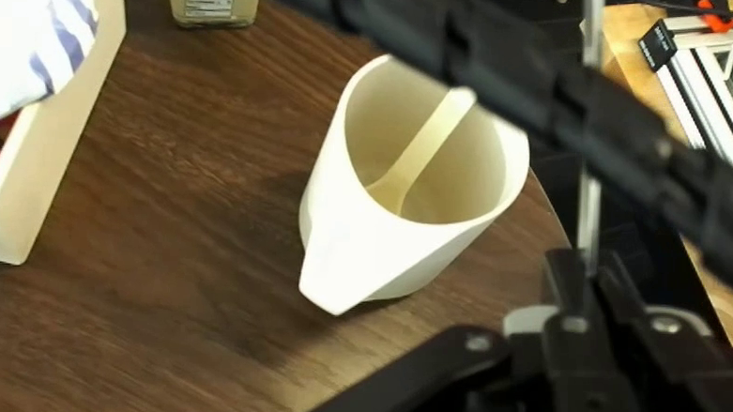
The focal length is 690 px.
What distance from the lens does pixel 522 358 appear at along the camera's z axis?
122 mm

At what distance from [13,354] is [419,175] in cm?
18.4

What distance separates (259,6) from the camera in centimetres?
40.2

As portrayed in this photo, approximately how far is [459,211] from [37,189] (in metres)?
0.177

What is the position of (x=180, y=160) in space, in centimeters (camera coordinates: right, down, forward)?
(-9.0, -2.2, 35.3)

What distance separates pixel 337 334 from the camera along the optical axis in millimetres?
334

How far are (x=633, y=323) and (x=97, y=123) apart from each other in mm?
294

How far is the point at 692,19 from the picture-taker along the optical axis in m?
0.667

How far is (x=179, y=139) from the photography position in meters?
0.357

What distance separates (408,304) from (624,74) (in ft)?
1.429

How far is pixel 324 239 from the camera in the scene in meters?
0.260

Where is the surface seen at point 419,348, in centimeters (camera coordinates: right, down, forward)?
(0.9, 2.5, 11.9)

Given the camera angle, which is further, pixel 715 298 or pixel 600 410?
pixel 715 298

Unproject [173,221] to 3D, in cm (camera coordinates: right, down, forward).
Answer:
(-9.0, 0.7, 33.9)

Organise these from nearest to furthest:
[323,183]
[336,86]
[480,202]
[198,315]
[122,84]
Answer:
[323,183]
[480,202]
[198,315]
[122,84]
[336,86]

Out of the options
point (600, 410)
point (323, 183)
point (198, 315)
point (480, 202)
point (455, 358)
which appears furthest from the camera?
point (198, 315)

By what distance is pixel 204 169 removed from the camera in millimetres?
353

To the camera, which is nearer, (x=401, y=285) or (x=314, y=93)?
(x=401, y=285)

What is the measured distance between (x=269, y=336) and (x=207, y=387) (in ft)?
0.113

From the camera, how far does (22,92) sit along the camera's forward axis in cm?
27.0

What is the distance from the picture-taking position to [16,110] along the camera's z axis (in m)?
0.274

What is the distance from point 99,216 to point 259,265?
74 millimetres

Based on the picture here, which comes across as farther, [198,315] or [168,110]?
[168,110]
